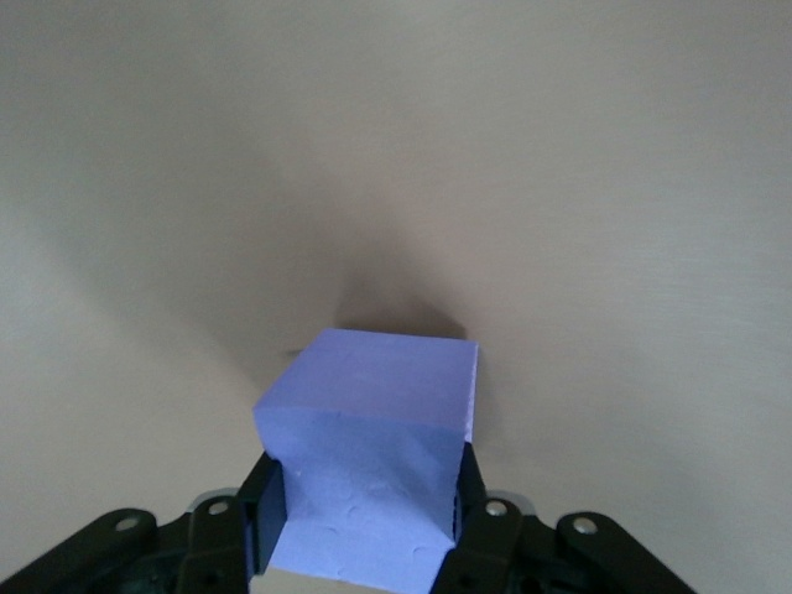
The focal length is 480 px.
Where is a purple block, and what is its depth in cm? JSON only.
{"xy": [366, 420], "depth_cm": 12.6}
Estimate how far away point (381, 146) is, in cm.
17.1
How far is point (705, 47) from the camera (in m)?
0.149
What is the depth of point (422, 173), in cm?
17.2
